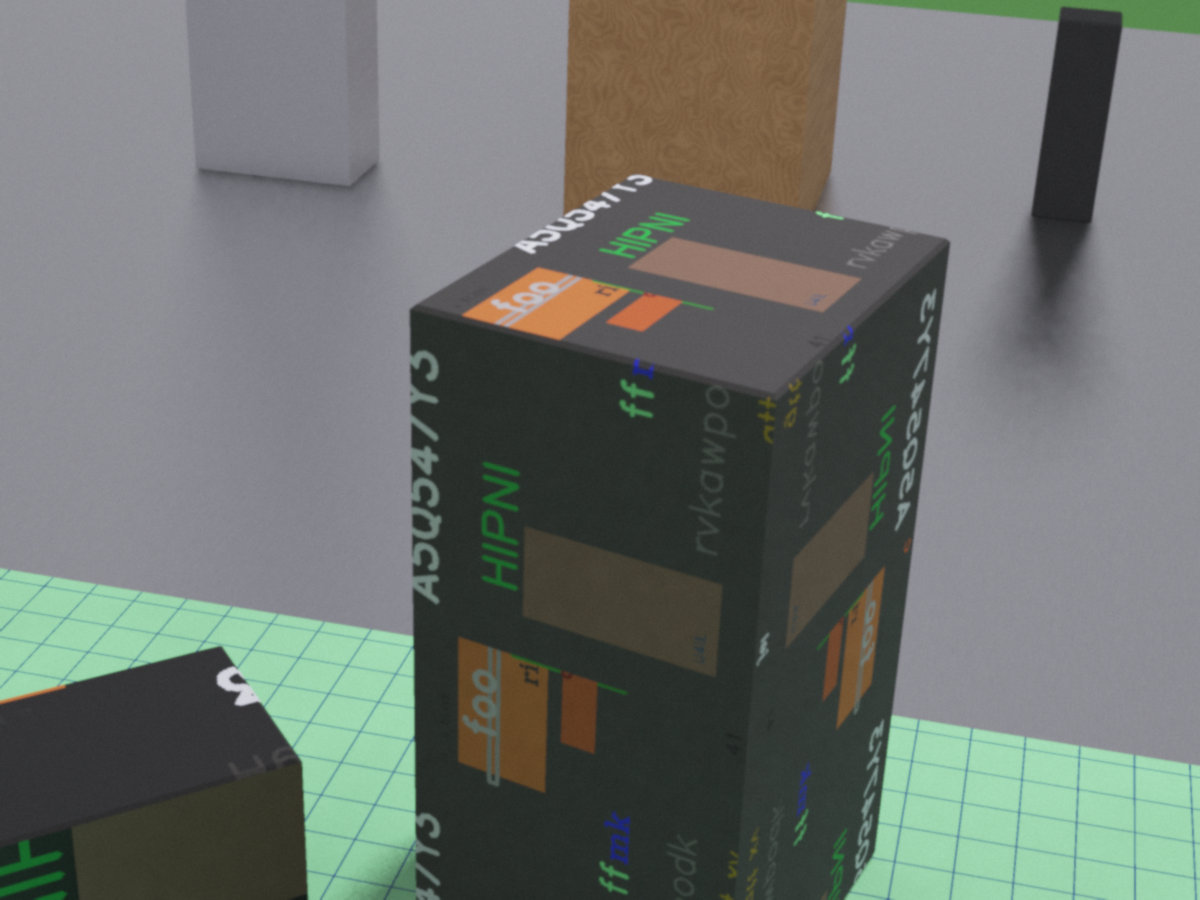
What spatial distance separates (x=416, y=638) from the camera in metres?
0.341

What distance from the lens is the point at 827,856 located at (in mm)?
378

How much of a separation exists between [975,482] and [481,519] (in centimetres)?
219.6

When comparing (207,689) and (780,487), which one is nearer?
(780,487)

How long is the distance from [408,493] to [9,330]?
0.762 metres

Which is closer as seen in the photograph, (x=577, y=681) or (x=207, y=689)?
(x=577, y=681)

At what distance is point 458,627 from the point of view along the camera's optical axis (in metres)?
0.335

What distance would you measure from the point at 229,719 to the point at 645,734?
0.308 ft

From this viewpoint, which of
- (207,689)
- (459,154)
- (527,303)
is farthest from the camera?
(459,154)

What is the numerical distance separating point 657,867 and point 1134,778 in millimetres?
153

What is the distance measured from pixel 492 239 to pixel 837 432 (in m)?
2.883

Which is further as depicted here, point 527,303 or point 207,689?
point 207,689

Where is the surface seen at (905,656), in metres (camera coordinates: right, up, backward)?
(0.330, -0.223, -2.093)

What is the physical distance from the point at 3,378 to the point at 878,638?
2428 millimetres

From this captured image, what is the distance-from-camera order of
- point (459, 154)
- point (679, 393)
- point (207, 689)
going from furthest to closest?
point (459, 154) → point (207, 689) → point (679, 393)

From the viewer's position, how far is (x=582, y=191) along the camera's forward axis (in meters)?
3.173

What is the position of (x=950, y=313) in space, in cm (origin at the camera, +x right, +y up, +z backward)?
(53.5, 20.8, -295.8)

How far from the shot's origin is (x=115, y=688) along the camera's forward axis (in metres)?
0.383

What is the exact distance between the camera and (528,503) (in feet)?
1.040

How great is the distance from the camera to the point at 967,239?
10.657ft

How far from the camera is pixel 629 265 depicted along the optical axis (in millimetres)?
331

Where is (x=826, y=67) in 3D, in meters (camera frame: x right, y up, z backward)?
(0.376, 0.635, -3.220)

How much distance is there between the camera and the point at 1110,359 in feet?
9.262
